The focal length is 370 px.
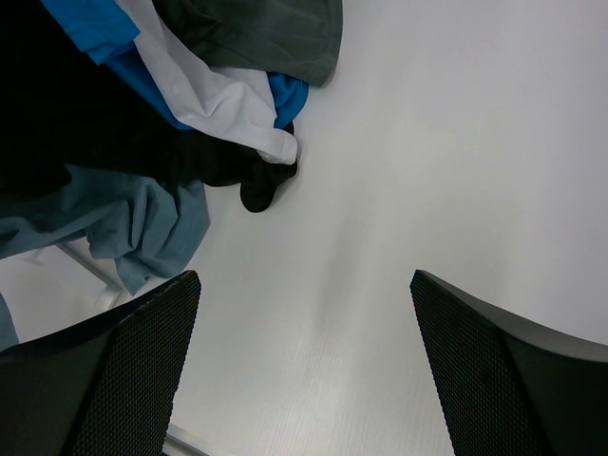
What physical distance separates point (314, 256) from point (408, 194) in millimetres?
114

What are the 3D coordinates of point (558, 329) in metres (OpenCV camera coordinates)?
(0.202, 0.078, 0.296)

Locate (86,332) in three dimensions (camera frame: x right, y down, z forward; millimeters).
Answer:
(-52, 24, 87)

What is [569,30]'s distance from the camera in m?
0.371

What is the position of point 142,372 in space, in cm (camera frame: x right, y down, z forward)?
(-4.5, 3.8, 10.0)

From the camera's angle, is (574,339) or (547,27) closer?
(574,339)

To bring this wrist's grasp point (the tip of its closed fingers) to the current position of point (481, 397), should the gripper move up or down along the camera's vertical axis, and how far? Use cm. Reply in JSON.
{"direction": "down", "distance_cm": 2.2}

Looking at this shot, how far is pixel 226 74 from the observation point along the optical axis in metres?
0.449

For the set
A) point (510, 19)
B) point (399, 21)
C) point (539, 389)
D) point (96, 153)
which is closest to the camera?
point (539, 389)

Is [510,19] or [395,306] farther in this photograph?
[510,19]

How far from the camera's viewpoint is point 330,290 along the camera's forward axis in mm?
369

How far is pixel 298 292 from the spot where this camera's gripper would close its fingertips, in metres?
0.234

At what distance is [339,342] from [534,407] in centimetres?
28.9

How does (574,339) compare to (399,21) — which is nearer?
(574,339)

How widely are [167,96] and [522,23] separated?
0.391 meters

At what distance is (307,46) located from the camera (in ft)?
1.493

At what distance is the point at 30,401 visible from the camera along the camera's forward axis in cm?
6.1

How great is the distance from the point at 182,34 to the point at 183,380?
1.341ft

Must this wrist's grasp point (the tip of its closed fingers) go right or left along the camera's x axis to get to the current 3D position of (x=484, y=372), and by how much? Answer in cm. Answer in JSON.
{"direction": "right", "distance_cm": 4.5}

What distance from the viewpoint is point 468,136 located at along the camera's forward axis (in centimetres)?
37.1

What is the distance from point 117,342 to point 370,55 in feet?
1.455

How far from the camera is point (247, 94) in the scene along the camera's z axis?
42.0 centimetres

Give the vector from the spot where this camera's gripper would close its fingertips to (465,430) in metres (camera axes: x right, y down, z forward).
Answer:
(0.045, 0.035, -0.048)

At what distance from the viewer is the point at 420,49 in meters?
0.422

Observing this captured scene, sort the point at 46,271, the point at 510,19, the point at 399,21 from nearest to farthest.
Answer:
1. the point at 510,19
2. the point at 399,21
3. the point at 46,271

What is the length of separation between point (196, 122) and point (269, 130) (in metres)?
0.095

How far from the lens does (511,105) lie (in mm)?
366
